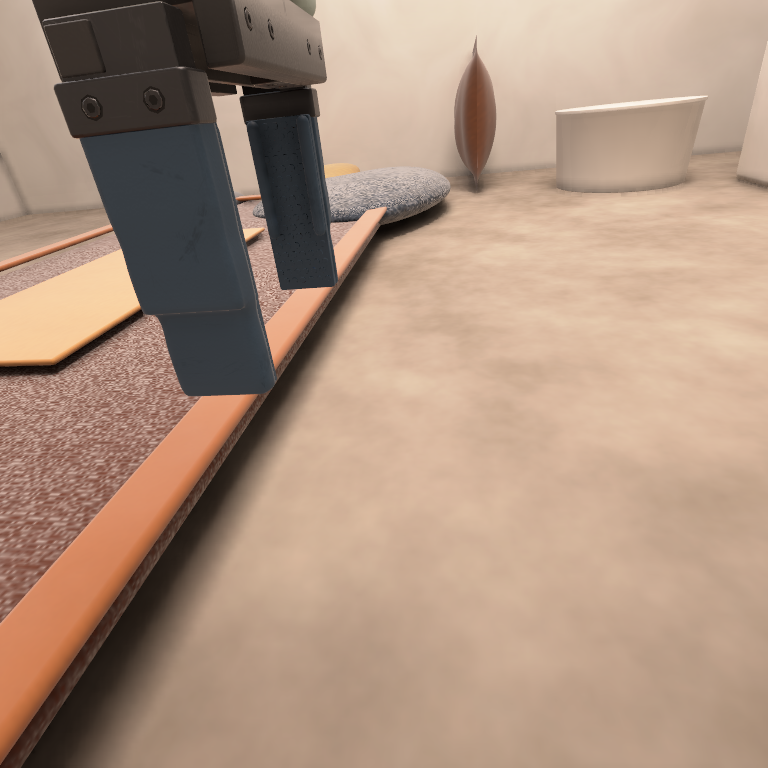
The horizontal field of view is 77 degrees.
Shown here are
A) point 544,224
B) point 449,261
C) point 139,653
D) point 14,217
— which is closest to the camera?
point 139,653

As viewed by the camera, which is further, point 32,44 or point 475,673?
point 32,44

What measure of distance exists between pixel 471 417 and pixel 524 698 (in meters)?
0.28

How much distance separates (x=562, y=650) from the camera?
11.33 inches

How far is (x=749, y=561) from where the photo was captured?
0.33m

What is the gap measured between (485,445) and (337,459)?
0.474 ft

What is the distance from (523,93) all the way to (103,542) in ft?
7.77

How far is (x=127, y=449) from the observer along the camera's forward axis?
1.329 feet

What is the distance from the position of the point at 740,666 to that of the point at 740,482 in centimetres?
17.0

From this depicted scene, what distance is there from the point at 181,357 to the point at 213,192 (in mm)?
50

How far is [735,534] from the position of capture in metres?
0.35

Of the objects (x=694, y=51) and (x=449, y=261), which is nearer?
(x=449, y=261)

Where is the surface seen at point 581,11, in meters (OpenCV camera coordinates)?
(0.784, -1.479, 1.917)

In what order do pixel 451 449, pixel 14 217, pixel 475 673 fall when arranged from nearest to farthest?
pixel 475 673, pixel 451 449, pixel 14 217

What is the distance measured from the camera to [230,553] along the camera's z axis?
380 mm

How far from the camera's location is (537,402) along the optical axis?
52.4cm

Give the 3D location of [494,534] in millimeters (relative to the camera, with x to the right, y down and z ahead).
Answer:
(85, 115, 370)

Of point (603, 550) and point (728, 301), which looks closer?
point (603, 550)

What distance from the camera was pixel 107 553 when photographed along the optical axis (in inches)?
10.95

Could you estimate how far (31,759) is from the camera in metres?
0.27

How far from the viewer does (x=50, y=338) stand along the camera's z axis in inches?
24.08

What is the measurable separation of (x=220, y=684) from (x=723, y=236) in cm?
117.2

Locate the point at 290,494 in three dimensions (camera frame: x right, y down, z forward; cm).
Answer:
(-8.4, 9.9, 43.3)
